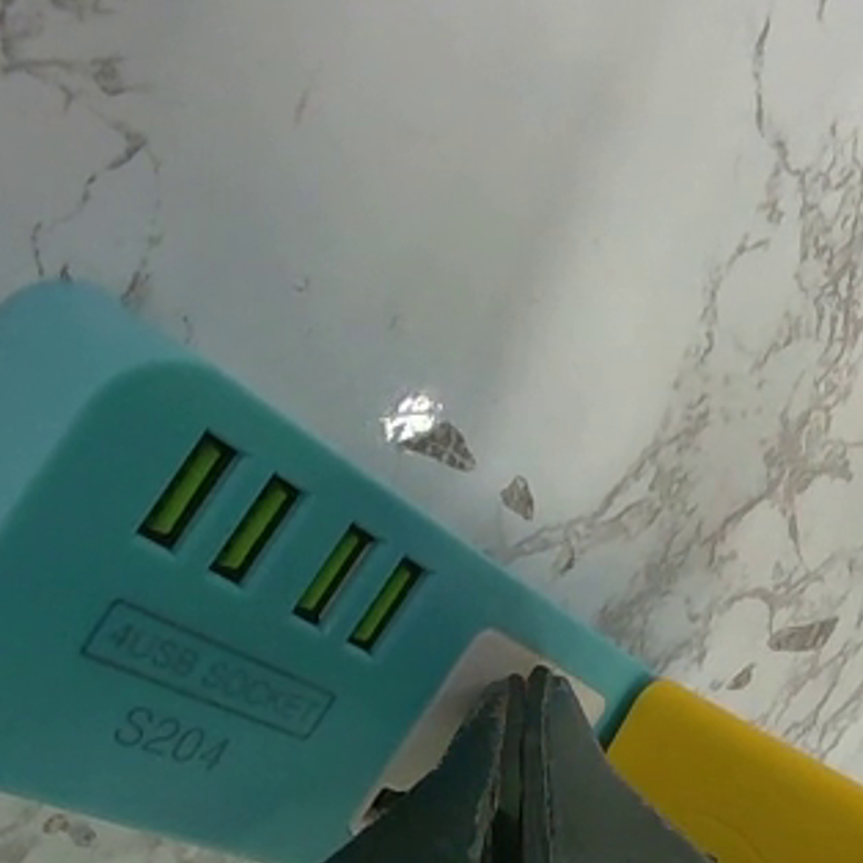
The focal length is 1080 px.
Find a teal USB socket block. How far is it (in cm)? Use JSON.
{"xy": [122, 600], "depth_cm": 10.8}
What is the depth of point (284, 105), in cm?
13.0
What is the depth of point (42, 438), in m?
0.100
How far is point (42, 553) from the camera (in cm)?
10.1
